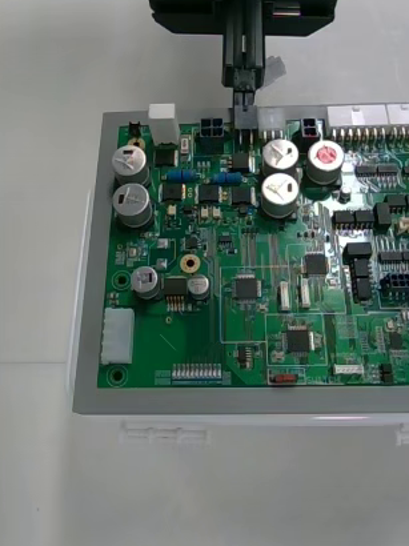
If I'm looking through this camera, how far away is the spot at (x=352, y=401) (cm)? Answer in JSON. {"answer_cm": 23.0}
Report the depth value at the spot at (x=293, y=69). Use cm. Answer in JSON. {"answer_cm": 48.5}
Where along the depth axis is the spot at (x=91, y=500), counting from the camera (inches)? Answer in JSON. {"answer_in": 14.6}
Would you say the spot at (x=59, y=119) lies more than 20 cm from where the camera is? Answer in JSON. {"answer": true}
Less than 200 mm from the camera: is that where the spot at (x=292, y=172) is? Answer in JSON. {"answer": false}
